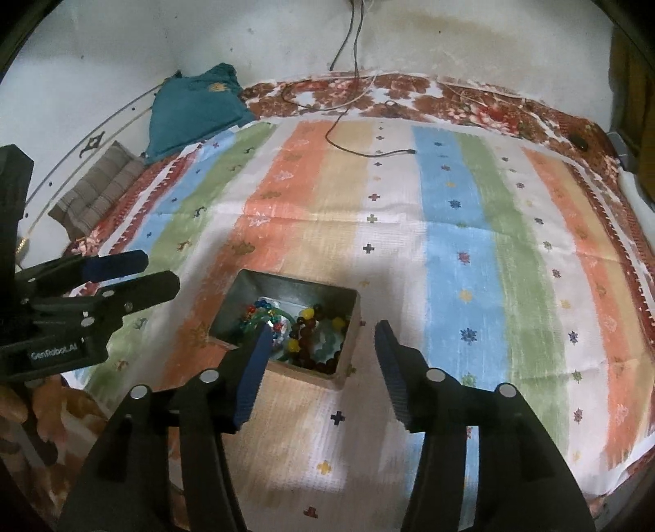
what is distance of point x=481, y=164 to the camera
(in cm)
45.2cm
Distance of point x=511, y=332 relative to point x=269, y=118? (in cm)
83.5cm
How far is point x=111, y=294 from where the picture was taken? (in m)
0.090m
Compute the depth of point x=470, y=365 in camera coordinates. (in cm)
23.5cm
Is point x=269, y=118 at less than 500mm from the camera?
nope
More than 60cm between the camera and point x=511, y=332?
nope
